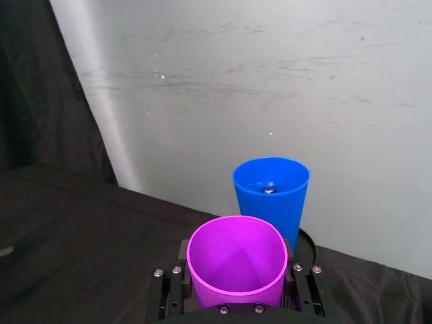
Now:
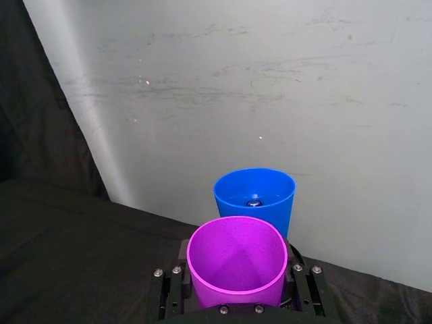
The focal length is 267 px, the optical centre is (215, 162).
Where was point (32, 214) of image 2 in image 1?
[50, 197]
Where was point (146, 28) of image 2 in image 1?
[164, 24]
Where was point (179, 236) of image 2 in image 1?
[190, 221]
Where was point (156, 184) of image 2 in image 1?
[165, 177]
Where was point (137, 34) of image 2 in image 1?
[155, 29]
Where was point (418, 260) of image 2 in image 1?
[420, 258]
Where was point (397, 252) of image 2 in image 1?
[401, 250]
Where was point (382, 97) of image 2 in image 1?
[392, 97]
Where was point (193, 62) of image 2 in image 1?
[208, 58]
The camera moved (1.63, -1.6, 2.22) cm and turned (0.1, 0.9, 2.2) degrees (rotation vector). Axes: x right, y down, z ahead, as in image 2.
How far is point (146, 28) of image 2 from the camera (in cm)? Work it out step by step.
Same point in image 1: (164, 24)
Lens distortion: small
Corrected for the turn = (164, 24) rotated by (-0.1, -0.9, -2.2) degrees = (154, 26)
Disparity in x = 154 - 146 = 8 px, too small to triangulate
Depth by eye ≈ 66.4 cm
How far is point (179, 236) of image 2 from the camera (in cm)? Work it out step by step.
Same point in image 1: (190, 221)
Lens distortion: small
Corrected for the turn = (190, 221) rotated by (-0.1, -0.9, -2.2) degrees = (188, 223)
Disparity in y = 223 - 236 = -13 px
Pixels from centre = 223 - 162 = 61 px
Depth = (focal length · move down - pixels from centre · move ahead) / disparity = (267 · (-1.6) - 61 · 2.22) / (-13) = (-427.2 - 135.42) / (-13) = -562.62 / (-13) = 43.3 cm
